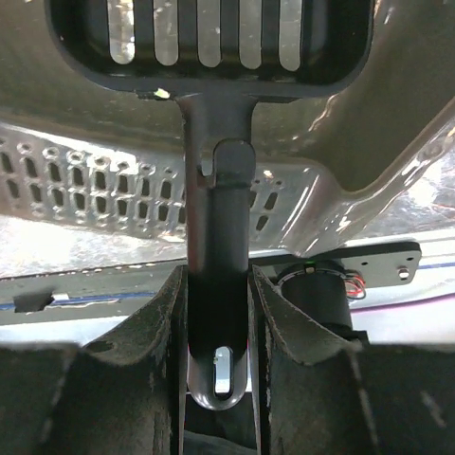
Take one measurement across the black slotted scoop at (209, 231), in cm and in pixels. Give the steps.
Physical span ≈ 11.4 cm
Edges: (209, 67), (209, 408)
Span in pixels = 408 - 67 = 341 px
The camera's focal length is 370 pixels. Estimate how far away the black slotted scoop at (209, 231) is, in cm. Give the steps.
Depth = focal length · physical span / span in pixels = 370 · 11.4 / 341 = 12.4 cm
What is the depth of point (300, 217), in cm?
18.1
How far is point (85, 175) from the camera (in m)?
0.168
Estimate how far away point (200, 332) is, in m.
0.129
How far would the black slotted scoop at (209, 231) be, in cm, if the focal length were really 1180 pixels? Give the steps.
Depth = focal length · physical span / span in pixels = 1180 · 11.4 / 341 = 39.4 cm
